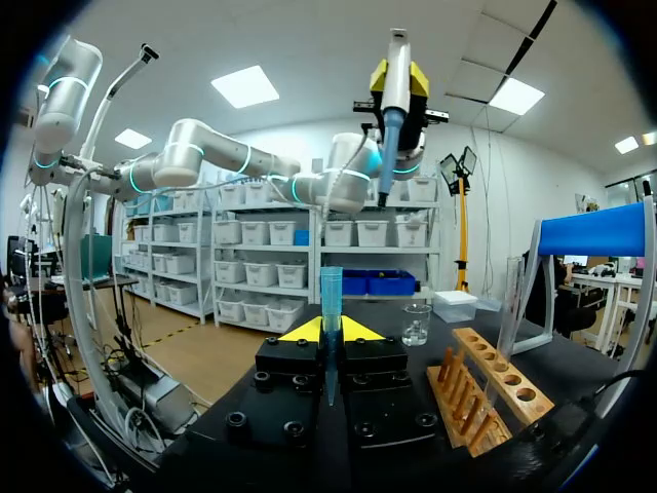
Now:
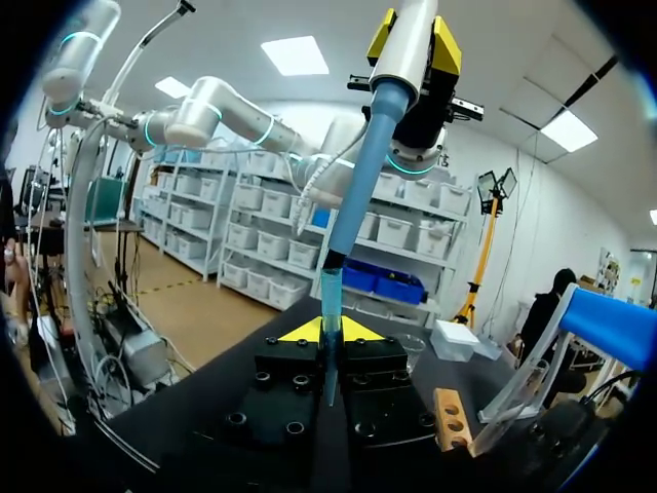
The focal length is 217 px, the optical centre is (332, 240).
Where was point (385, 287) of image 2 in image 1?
[377, 286]
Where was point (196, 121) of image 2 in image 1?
[183, 162]
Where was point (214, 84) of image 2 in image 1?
[191, 125]
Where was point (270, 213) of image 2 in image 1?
[252, 243]
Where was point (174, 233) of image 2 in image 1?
[161, 283]
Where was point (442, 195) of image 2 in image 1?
[410, 188]
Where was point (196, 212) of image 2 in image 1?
[179, 258]
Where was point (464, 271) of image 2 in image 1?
[448, 252]
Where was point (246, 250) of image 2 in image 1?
[237, 284]
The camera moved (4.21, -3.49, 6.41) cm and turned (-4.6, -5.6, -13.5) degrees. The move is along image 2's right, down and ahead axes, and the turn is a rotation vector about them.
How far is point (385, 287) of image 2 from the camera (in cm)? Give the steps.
Same point in image 1: (377, 286)
Lens distortion: small
Corrected for the turn = (377, 286) rotated by (4.6, 5.6, 13.5) degrees = (388, 281)
Disparity in y = 281 − 287 = -6 px, too small to triangulate
Depth ≈ 174.5 cm
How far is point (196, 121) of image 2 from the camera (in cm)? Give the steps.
Same point in image 1: (183, 162)
Lens distortion: too large to triangulate
Depth ≈ 37.4 cm
